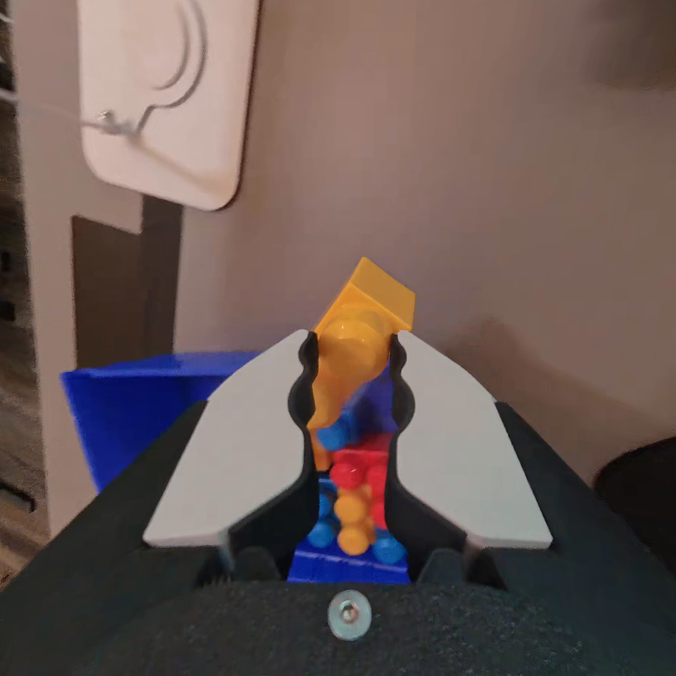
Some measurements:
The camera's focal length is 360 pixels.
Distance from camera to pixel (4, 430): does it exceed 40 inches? Yep
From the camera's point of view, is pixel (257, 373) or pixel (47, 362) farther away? Pixel (47, 362)
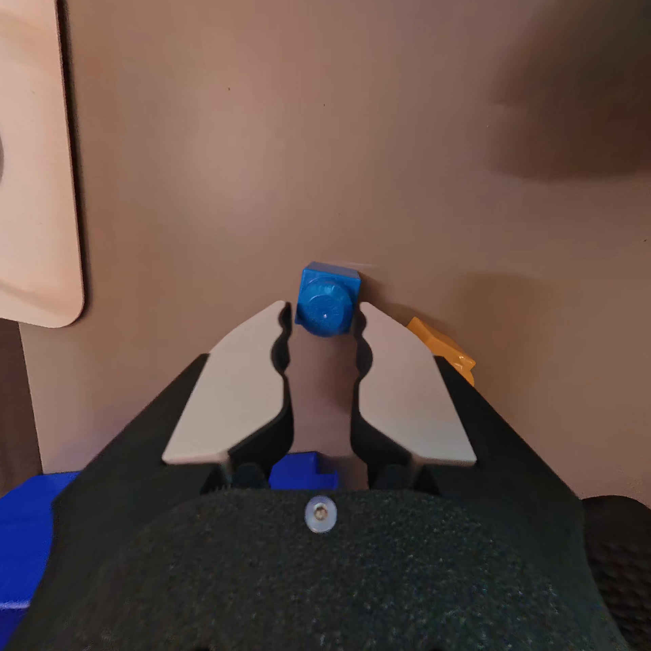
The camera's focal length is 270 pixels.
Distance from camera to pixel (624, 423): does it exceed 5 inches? Yep
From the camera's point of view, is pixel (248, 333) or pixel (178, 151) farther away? Pixel (178, 151)
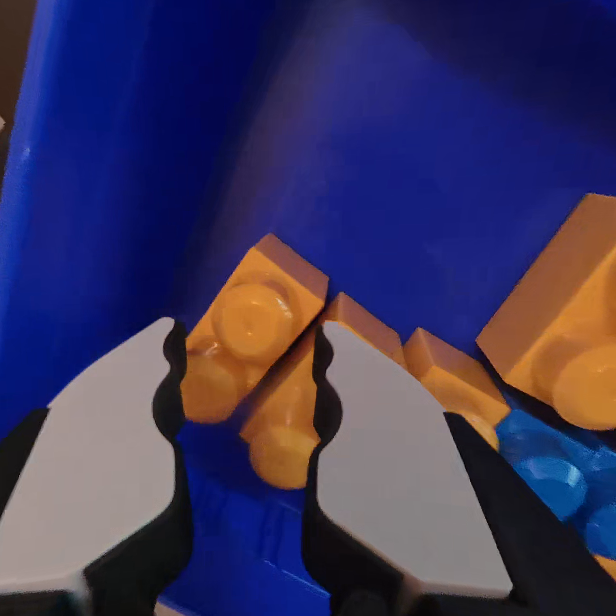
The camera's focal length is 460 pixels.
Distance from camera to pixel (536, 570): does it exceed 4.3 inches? Nope
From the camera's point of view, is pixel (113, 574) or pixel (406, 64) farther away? Pixel (406, 64)
